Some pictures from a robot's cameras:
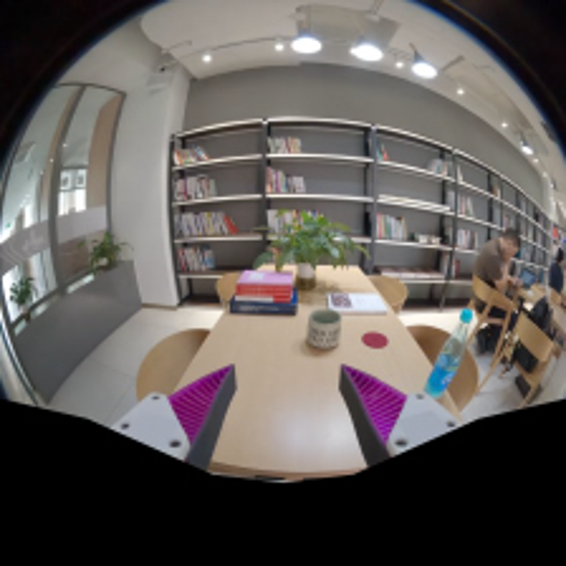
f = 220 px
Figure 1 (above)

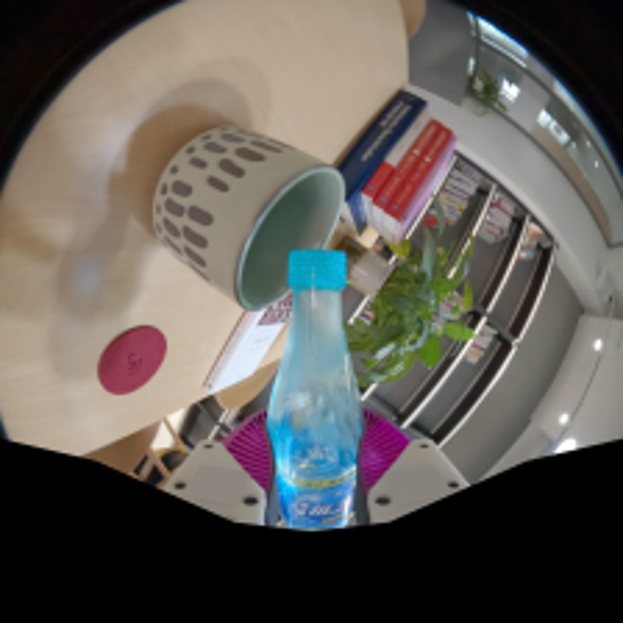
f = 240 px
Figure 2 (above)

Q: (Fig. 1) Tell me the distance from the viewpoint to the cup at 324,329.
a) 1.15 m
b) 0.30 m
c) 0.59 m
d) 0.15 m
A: c
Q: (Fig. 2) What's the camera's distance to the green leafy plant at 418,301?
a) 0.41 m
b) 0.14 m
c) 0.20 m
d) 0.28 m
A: a
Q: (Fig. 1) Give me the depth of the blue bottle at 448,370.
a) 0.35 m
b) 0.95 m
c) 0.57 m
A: a
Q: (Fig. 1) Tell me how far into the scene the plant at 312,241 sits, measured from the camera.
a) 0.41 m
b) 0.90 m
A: b
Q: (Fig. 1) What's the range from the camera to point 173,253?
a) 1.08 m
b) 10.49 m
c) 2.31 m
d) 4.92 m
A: c
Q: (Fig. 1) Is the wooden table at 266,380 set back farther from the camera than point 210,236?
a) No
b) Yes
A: a
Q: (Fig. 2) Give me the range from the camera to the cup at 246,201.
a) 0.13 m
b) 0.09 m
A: b
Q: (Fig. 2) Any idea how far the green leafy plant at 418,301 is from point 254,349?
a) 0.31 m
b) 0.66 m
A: a
